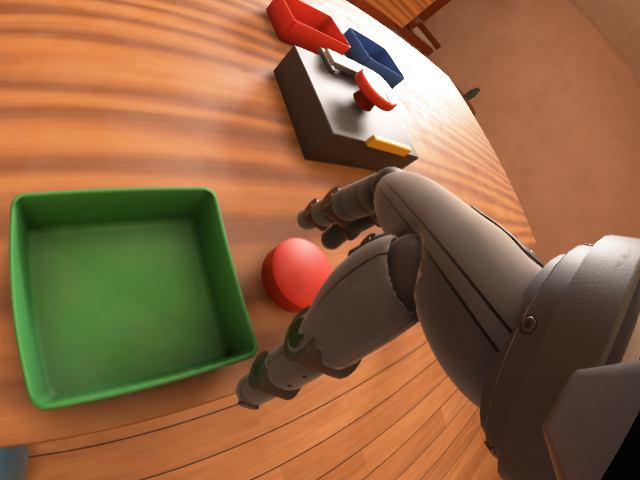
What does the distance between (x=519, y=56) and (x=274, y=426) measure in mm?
5149

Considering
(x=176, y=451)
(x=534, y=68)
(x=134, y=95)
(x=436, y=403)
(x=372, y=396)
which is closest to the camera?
(x=134, y=95)

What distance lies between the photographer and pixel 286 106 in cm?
35.1

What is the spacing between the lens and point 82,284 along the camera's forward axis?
150 millimetres

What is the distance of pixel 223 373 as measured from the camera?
0.627ft

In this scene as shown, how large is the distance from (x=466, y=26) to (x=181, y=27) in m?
5.440

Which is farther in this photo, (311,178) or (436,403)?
(436,403)

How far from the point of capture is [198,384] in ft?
0.581

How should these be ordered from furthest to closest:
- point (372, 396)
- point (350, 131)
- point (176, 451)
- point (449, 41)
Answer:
point (449, 41) → point (372, 396) → point (176, 451) → point (350, 131)

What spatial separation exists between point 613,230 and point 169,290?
461.0 centimetres

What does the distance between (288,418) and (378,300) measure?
41.18 inches

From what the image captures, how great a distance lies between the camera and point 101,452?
0.541 m

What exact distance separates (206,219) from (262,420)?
914mm

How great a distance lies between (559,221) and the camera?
10.783 feet

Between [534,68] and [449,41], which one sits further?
[449,41]

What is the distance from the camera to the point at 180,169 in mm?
231

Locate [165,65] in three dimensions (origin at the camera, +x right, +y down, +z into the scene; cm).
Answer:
(-16.0, -18.0, 25.8)

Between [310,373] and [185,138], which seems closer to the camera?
[310,373]

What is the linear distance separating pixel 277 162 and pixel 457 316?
0.271 metres

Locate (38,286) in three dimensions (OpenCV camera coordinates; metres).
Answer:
(-0.168, 0.028, 0.130)

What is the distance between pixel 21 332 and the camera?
0.092 m

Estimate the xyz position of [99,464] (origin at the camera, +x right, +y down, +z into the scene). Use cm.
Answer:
(-58.5, 59.6, 52.0)

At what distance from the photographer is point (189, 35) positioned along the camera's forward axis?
297 millimetres
